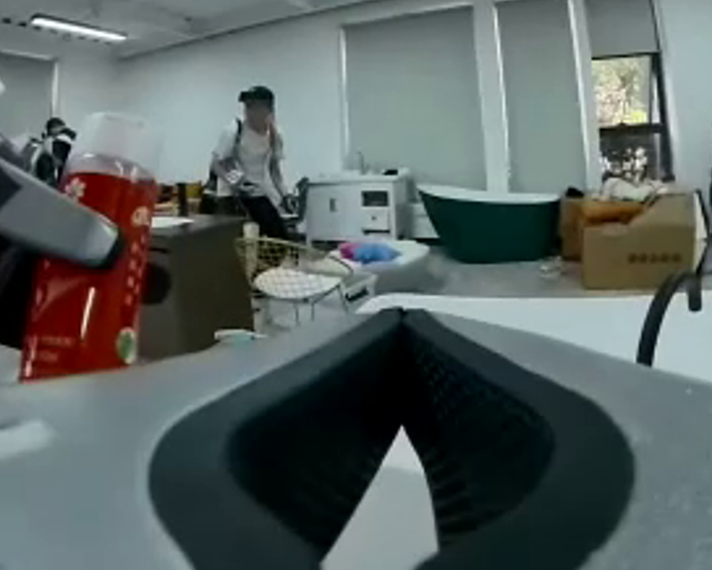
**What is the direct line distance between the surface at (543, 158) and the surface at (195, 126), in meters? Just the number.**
4.232

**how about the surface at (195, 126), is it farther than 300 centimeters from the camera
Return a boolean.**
true

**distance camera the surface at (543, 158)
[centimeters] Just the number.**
341.0

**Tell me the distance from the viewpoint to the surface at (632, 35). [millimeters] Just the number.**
2674

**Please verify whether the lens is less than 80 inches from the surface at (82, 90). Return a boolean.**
false

